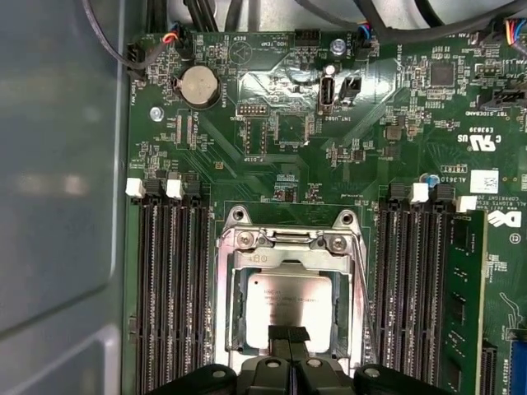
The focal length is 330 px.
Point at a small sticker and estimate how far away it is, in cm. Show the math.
Pixel: (483, 180)
Endpoints: (470, 182), (497, 182)
Apparent span = 497 - 470 = 27 px
True span ≈ 1.3 cm
Distance = focal length * true span / apparent span = 330 * 1.3 / 27 = 15.9 cm
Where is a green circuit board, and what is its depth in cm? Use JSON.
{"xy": [264, 151], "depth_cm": 17.0}
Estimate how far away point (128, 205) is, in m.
0.175
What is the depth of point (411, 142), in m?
0.163
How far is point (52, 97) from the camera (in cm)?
12.5
